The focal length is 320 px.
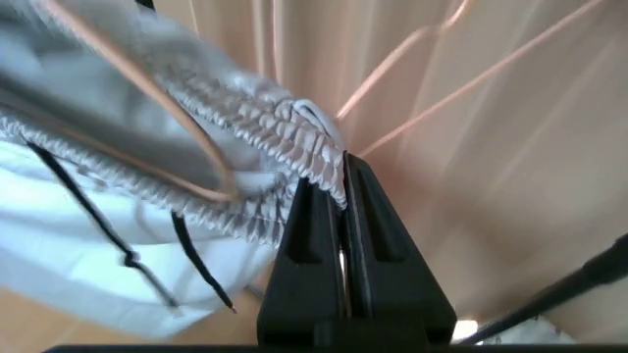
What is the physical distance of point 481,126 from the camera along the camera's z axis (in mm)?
471

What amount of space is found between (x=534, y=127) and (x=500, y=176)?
11.4 cm

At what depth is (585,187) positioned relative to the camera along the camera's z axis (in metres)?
0.462

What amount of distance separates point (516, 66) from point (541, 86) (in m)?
0.041

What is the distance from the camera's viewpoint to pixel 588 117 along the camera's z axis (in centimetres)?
38.5

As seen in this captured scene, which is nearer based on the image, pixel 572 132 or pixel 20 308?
pixel 572 132

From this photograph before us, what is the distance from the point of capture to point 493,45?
1.245 ft

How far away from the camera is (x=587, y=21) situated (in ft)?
1.045

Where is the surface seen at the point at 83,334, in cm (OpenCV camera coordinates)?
(-68.2, 47.5, 93.2)

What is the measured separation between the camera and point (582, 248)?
55.3cm

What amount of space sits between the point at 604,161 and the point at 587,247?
21.4cm

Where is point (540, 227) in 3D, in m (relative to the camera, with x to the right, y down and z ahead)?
(0.416, 0.094, 0.567)

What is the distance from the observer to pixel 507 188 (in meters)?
0.531

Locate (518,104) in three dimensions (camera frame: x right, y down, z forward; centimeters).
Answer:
(27.5, -9.6, 41.4)

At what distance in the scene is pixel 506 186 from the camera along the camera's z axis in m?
0.530

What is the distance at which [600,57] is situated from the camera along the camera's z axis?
33.7 centimetres

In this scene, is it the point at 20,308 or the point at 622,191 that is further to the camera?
the point at 20,308

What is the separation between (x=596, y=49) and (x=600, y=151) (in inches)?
5.90

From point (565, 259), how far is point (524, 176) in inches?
9.15

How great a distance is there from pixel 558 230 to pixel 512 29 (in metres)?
0.386
